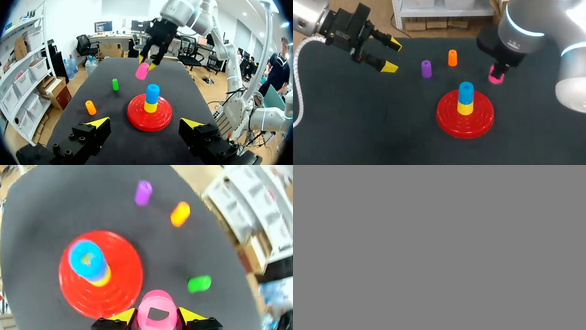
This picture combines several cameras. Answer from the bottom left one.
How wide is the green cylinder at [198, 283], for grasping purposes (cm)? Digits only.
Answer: 3.2
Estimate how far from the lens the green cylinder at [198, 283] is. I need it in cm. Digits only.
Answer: 25.5
